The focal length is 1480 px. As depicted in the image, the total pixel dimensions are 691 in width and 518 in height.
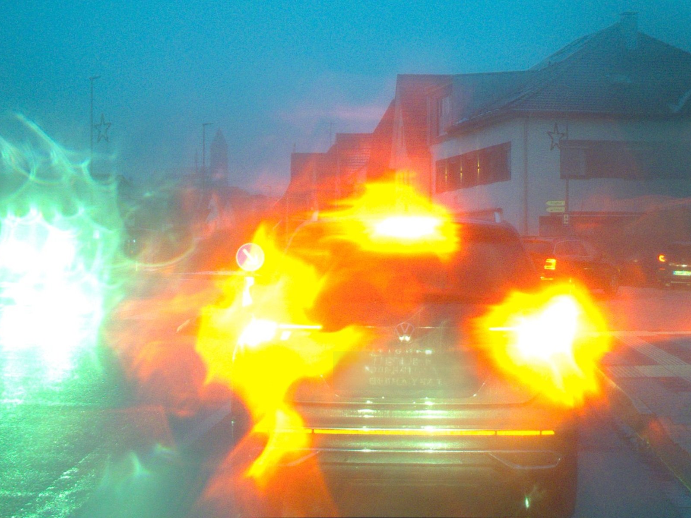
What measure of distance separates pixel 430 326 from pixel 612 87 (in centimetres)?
6258

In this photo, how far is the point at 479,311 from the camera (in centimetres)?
712

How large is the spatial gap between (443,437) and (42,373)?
9546 millimetres

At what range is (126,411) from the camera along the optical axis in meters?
12.7

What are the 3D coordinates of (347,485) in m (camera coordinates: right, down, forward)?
(0.01, 1.07, 7.01)

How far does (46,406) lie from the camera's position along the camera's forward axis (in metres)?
12.9

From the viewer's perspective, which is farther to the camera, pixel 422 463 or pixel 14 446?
pixel 14 446

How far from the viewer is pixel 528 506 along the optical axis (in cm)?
690

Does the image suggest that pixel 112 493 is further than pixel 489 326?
Yes

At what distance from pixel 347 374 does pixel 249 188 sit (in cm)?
1537

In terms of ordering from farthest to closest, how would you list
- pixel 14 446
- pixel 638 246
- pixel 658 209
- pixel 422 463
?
pixel 658 209
pixel 638 246
pixel 14 446
pixel 422 463

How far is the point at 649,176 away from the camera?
218ft

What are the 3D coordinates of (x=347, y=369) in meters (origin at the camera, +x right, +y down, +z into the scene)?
(0.01, 0.53, 7.10)

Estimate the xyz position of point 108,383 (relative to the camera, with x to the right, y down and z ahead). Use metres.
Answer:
(-2.35, 1.23, 14.75)

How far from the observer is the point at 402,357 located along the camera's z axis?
7.13 metres

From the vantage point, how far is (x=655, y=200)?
219 feet

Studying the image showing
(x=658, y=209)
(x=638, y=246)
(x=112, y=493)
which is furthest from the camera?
(x=658, y=209)

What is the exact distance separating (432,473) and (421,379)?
1.45 ft

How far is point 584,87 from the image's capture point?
67.7m

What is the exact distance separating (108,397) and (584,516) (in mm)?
7317

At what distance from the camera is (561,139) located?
65.7m

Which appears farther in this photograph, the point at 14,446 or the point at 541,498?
the point at 14,446

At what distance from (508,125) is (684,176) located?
8278 mm
